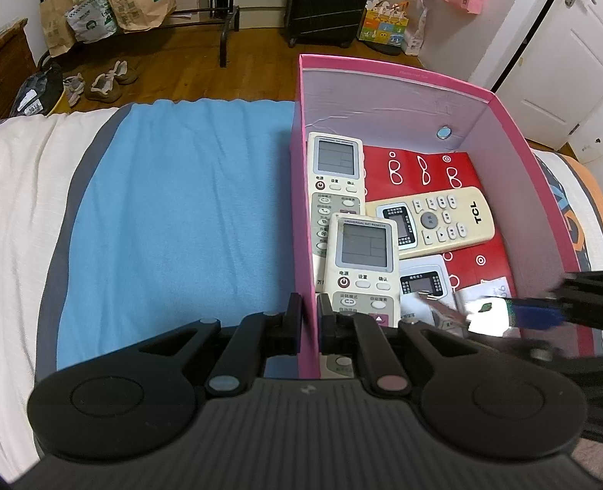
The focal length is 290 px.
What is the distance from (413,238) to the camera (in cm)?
22.4

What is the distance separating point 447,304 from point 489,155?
0.165 m

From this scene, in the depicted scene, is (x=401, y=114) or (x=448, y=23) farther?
(x=448, y=23)

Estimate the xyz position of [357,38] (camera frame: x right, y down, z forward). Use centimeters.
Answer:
(30.3, -111.5, 123.7)

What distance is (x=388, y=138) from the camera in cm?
27.4

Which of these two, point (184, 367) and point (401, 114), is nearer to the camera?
point (184, 367)

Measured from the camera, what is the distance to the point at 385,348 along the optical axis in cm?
7.5

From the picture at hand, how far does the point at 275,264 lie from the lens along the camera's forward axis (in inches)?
9.20

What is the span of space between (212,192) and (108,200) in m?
0.111

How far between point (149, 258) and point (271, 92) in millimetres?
927

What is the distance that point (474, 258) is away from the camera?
22.9 cm

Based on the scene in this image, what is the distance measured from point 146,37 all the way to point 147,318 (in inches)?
62.79

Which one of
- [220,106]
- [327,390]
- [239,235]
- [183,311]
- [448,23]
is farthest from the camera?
[448,23]

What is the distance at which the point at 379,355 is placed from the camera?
0.071 metres

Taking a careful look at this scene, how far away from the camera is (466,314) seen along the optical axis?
0.188m

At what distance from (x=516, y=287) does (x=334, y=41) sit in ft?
4.612

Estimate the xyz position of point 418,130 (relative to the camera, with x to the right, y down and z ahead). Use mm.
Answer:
(122, -119, 266)

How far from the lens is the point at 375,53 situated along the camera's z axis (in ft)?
3.999

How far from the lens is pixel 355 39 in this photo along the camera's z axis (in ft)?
4.109

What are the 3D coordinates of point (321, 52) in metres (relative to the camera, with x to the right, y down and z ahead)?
(0.089, -0.900, 1.129)

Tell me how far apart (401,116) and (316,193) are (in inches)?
4.87

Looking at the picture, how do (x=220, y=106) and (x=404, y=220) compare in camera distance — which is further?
(x=220, y=106)

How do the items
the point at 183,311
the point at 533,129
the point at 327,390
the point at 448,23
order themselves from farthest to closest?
the point at 533,129 → the point at 448,23 → the point at 183,311 → the point at 327,390
